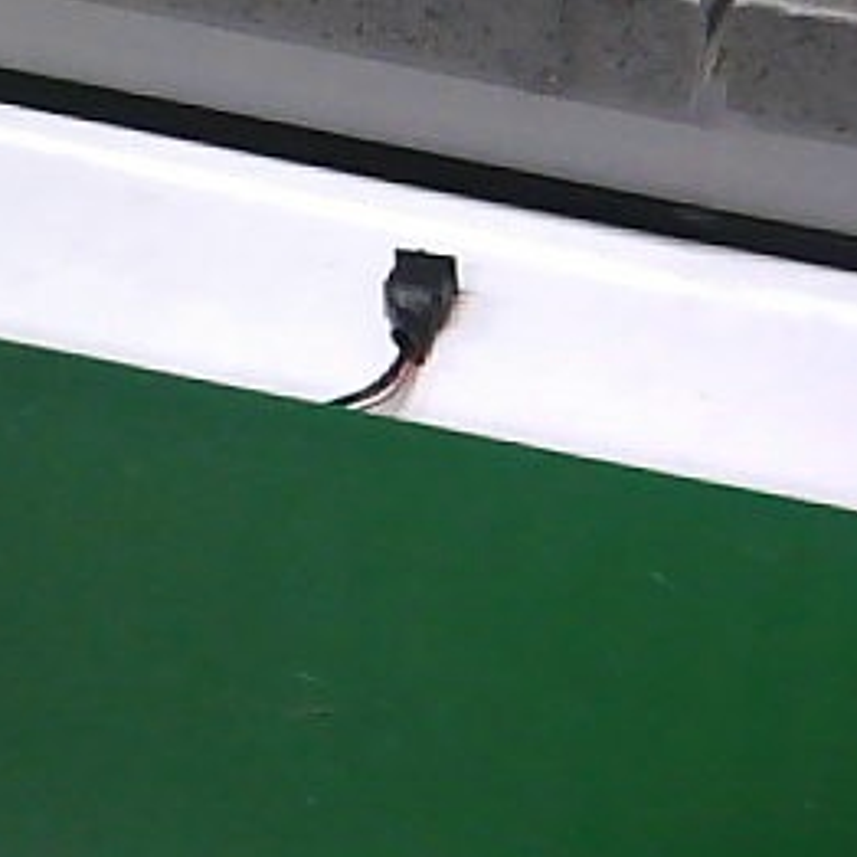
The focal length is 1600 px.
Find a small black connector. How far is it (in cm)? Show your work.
Position in the image: (426, 276)
Endpoints: (400, 348), (433, 255)
Apparent size = sqrt((433 - 400)^2 + (348 - 255)^2) = 99 px
Physical size: about 3.3 cm
Distance from the camera = focal length * physical size / apparent size = 1600 * 3.3 / 99 = 53.3 cm
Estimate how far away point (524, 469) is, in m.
0.38
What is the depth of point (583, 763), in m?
0.33
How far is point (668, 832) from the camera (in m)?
0.32
